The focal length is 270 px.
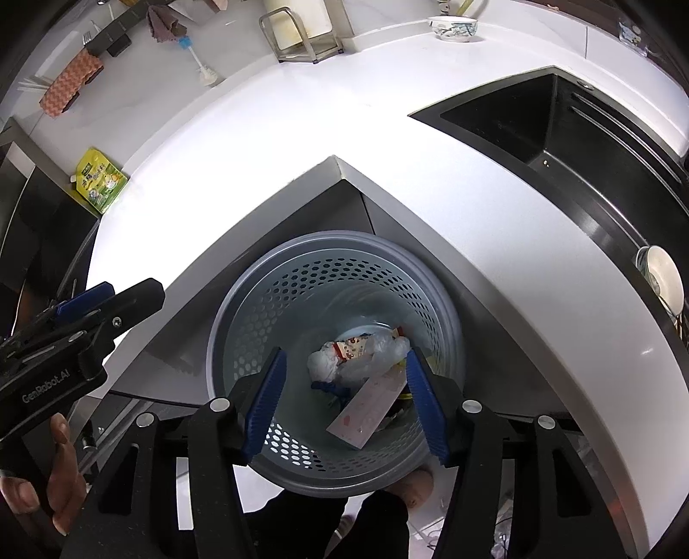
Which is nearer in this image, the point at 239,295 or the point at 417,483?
the point at 239,295

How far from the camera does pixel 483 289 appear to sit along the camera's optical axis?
0.159 meters

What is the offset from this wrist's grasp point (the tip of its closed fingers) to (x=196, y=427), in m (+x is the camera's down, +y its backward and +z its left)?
(0.003, 0.067, 0.045)

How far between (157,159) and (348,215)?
20.01 inches

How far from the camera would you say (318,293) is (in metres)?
0.368

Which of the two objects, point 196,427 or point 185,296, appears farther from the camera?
point 185,296

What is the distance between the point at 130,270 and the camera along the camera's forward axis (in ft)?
0.910

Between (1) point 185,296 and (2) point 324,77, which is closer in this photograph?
(1) point 185,296

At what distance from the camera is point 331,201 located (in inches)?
12.00

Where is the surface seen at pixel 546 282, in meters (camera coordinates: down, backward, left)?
(-0.007, -0.133, -0.127)

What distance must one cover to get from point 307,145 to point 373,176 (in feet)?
0.335

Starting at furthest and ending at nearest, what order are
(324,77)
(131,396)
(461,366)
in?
(324,77) → (131,396) → (461,366)

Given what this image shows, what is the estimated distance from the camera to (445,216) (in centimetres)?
17.1

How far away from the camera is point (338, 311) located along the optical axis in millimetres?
435

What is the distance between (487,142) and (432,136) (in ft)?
0.172

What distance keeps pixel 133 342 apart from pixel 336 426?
28.1 centimetres

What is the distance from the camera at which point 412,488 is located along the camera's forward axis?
637mm

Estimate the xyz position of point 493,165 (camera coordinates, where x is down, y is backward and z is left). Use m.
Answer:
(-0.106, -0.177, -0.123)

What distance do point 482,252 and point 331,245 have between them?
166 millimetres

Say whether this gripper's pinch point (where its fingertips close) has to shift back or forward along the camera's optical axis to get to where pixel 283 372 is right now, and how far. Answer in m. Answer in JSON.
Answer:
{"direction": "back", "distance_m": 0.018}

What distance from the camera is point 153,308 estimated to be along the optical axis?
0.370 feet

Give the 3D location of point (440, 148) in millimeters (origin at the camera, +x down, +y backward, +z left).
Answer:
(-129, -200, -85)

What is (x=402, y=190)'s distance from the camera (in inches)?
7.53

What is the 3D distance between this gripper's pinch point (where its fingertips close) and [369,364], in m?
0.272

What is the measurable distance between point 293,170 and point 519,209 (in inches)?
8.14

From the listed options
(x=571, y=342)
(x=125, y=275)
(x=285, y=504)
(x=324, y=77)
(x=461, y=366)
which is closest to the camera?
(x=571, y=342)

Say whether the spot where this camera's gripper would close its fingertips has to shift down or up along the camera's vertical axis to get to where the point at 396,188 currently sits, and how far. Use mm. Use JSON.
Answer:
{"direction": "up", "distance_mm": 118}
